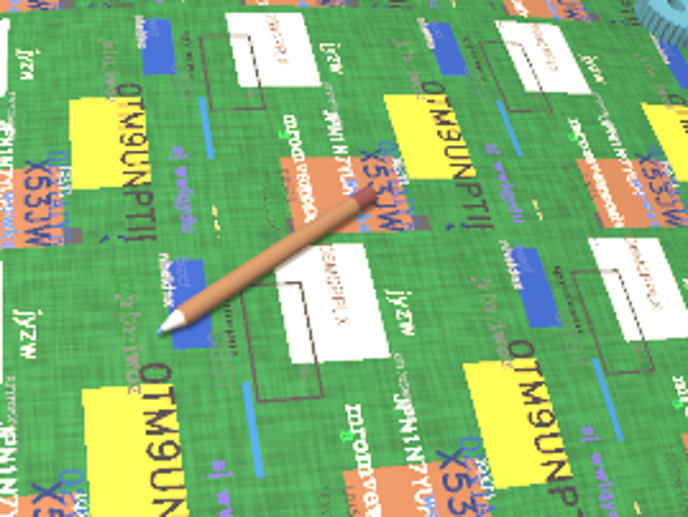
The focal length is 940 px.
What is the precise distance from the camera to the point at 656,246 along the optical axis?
469 millimetres

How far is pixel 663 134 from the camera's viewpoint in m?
0.523

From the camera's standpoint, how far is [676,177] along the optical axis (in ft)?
1.652

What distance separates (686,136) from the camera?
0.527 meters

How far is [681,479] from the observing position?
0.391 m

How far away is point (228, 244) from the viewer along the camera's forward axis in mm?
413

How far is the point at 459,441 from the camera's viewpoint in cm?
38.0

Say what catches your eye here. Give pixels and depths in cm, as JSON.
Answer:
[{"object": "gear", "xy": [671, 14], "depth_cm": 57.2}, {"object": "pen", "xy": [267, 259], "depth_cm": 40.2}]

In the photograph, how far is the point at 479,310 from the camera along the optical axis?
1.380 feet

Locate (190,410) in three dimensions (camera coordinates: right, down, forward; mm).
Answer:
(-60, 60, 363)
